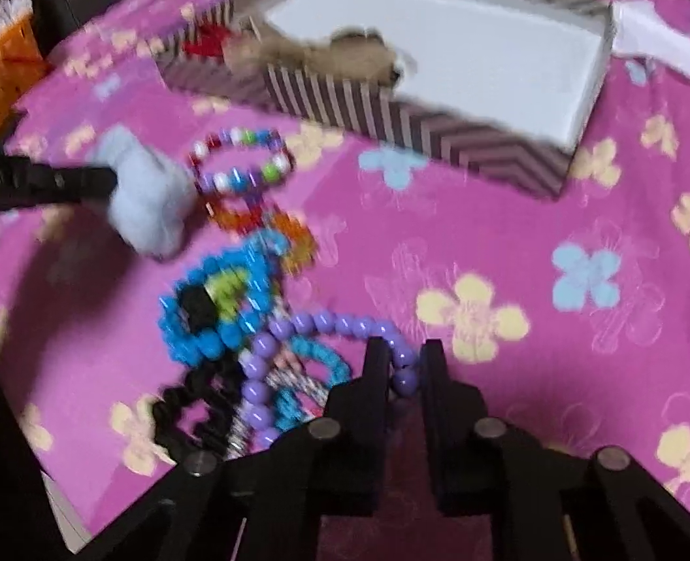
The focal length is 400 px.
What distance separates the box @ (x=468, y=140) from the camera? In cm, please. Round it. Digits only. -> 18
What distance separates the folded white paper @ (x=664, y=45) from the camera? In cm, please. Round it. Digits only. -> 21
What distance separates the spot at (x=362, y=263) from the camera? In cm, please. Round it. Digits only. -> 18
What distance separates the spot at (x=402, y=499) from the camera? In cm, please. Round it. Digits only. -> 13
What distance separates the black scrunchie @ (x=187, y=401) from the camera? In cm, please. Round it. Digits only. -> 16
